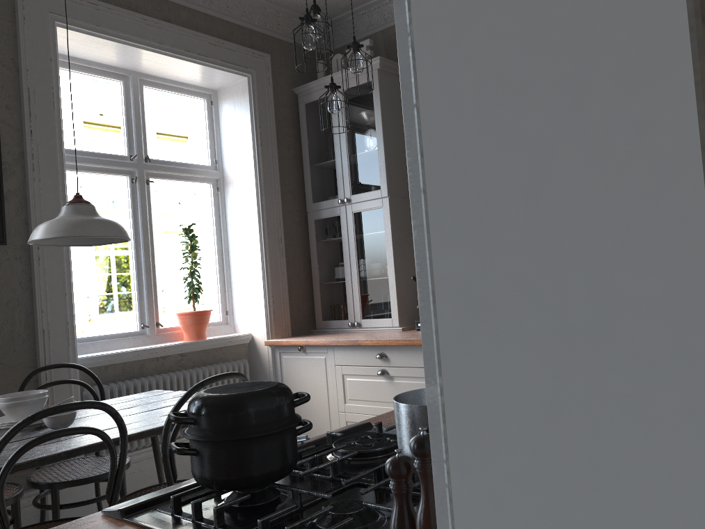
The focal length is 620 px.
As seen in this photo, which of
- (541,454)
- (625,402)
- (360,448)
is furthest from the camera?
(360,448)

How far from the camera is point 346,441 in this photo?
1229 mm

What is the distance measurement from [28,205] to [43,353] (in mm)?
778

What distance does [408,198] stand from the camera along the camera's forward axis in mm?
4429

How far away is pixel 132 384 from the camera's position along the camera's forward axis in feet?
12.5

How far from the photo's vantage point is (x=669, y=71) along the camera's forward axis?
31 cm

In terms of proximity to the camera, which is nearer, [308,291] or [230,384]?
[230,384]

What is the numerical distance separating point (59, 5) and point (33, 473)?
2.49m

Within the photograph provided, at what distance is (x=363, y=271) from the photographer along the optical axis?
443 centimetres

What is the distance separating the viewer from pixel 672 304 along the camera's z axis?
1.02ft

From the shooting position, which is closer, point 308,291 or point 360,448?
point 360,448

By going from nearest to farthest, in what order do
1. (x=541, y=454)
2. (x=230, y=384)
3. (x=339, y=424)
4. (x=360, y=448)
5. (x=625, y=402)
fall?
1. (x=625, y=402)
2. (x=541, y=454)
3. (x=230, y=384)
4. (x=360, y=448)
5. (x=339, y=424)

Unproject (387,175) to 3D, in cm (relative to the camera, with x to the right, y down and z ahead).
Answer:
(24, -62, 427)

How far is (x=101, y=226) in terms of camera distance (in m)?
2.45

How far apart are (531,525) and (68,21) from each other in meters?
3.92

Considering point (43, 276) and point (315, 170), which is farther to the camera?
point (315, 170)

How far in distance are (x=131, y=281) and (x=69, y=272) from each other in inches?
187

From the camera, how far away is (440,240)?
15.9 inches

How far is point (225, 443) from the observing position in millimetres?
928

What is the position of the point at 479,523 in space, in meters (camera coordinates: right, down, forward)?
(0.08, 0.17, 0.39)

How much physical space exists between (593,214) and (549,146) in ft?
0.16

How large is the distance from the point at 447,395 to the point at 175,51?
4.12 metres

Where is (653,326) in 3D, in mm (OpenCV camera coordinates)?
(158, 32, 317)
